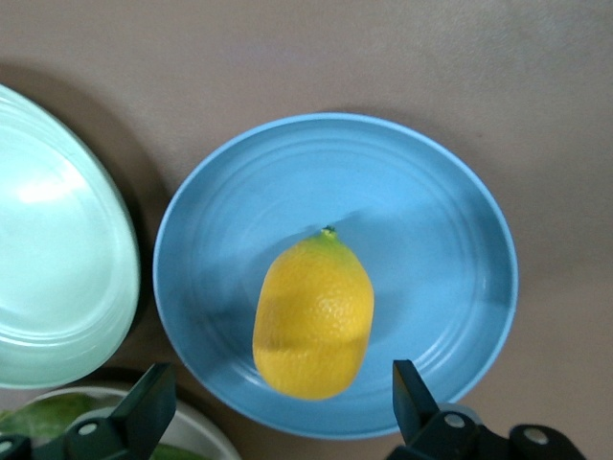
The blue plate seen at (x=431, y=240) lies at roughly 7.8 in from the camera.
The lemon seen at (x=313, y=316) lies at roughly 6.5 in from the camera.
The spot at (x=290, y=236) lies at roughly 8.2 in from the camera.
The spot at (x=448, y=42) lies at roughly 7.0 in from the camera.
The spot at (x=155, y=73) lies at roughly 7.6 in from the camera.
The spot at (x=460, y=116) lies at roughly 7.4 in from the camera.
